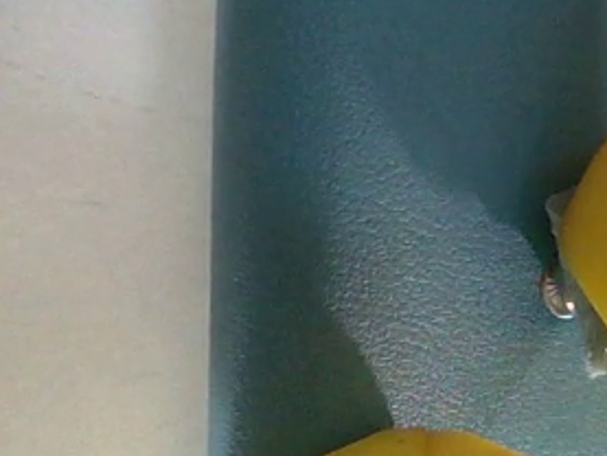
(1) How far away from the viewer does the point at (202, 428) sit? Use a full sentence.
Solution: The point at (202, 428) is at a depth of 0.097 meters.
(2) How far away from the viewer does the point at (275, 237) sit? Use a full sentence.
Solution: The point at (275, 237) is at a depth of 0.083 meters.
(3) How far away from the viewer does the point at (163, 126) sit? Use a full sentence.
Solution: The point at (163, 126) is at a depth of 0.089 meters.
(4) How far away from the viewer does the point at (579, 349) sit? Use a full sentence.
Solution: The point at (579, 349) is at a depth of 0.105 meters.
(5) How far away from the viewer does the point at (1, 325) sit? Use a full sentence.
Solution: The point at (1, 325) is at a depth of 0.083 meters.
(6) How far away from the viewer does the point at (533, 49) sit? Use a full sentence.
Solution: The point at (533, 49) is at a depth of 0.093 meters.
